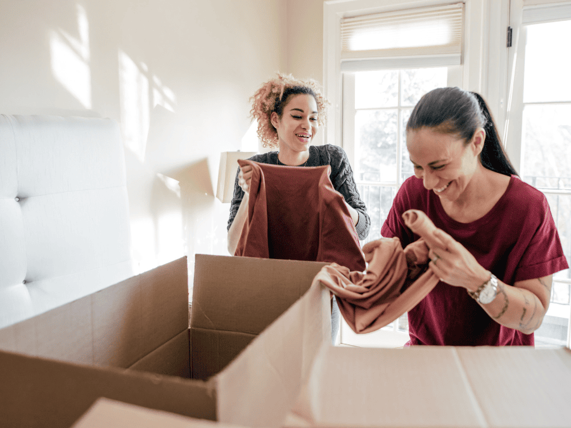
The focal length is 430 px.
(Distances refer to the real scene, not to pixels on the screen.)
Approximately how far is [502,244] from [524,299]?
164mm

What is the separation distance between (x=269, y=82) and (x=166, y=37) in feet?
2.16

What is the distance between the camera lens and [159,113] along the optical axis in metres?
2.09

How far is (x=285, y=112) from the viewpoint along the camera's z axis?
174 centimetres

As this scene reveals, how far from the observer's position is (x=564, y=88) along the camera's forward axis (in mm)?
2107

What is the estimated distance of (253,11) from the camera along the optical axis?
2703 millimetres

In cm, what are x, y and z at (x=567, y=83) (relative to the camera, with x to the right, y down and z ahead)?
(145, -67, 210)

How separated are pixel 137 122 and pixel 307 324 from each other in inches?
68.0

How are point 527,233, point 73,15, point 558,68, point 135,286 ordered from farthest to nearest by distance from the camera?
point 558,68 > point 73,15 > point 527,233 > point 135,286

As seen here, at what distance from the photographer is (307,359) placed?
0.46 metres

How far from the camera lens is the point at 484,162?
98 centimetres

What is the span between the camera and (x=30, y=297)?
136 cm

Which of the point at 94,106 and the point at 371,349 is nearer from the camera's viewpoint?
the point at 371,349

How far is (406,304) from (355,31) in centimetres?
246

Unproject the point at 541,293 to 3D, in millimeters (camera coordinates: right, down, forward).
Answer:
(512, 159, 820)

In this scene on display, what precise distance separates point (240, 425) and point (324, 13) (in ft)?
9.41

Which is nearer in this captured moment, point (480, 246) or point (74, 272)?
point (480, 246)

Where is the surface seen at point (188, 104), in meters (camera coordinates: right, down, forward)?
(-0.49, -0.57, 2.29)

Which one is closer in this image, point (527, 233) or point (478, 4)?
point (527, 233)

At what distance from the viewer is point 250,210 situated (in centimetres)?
103

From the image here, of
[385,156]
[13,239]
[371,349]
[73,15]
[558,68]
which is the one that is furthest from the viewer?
[385,156]

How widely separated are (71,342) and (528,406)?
1.49 ft

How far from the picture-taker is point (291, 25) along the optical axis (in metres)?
3.02
